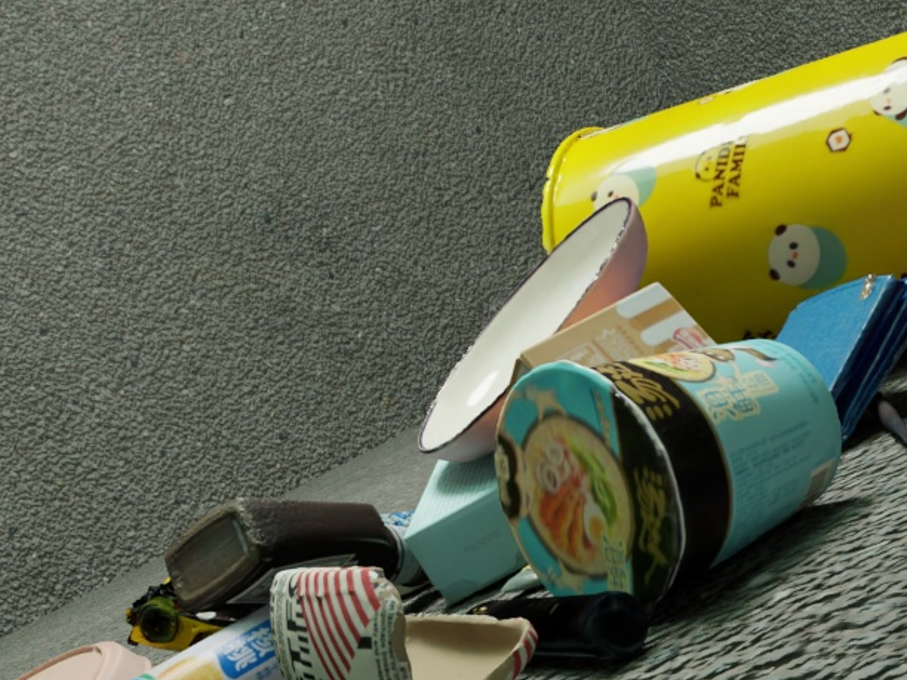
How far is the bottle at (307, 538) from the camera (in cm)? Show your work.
Edge pixels: (164, 564), (394, 530)
Actual size ≈ 13.0 cm
Size in the image = √((394 - 164)² + (564 - 530)²) = 232 px
Focal length ≈ 1360 px
Depth = focal length × actual size / size in the image = 1360 × 13.0 / 232 = 76.2 cm
